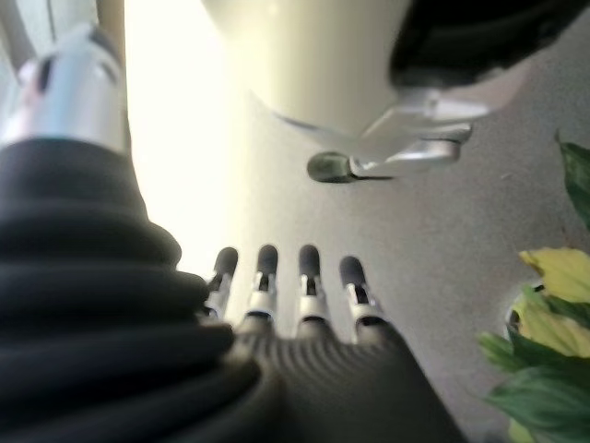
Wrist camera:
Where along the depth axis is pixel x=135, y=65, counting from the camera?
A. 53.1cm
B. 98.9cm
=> A
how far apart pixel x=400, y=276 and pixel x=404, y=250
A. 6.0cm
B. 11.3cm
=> A
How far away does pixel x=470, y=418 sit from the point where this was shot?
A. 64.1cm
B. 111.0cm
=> A
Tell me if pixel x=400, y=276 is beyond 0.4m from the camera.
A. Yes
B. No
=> A
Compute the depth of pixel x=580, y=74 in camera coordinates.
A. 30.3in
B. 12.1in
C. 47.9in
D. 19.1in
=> D
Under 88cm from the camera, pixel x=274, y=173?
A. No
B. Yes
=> B
